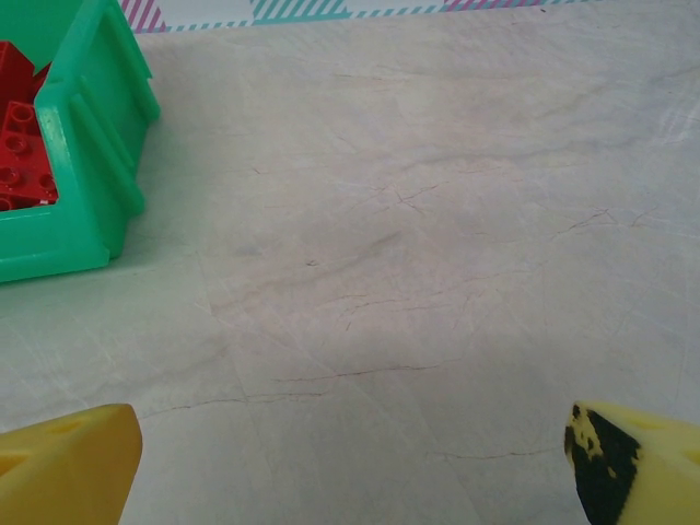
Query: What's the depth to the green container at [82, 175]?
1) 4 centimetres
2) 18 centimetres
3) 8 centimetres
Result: 2
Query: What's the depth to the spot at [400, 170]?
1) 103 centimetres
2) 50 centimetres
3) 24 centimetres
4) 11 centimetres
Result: 3
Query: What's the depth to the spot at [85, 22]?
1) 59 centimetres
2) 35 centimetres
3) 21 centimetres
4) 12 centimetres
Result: 3
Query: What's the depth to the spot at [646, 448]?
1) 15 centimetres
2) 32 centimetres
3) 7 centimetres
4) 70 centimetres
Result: 3
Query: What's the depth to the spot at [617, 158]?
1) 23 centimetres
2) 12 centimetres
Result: 1
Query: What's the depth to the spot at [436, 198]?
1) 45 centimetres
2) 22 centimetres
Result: 2
